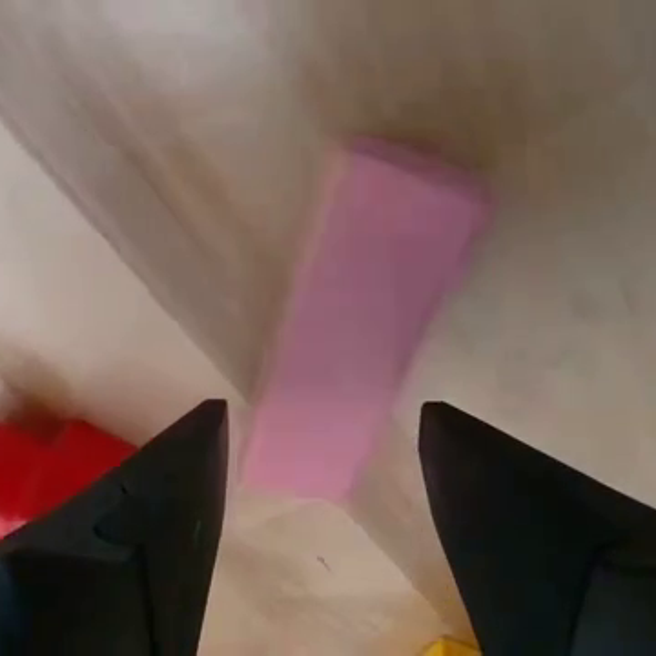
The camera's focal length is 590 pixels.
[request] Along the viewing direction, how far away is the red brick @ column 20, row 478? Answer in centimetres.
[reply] About 12.9 centimetres from the camera.
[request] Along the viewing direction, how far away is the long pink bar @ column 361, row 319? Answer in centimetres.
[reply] About 11.2 centimetres from the camera.
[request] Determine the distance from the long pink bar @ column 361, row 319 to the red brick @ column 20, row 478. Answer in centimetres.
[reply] About 8.2 centimetres.
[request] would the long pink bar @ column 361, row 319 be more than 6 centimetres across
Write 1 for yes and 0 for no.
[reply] 0
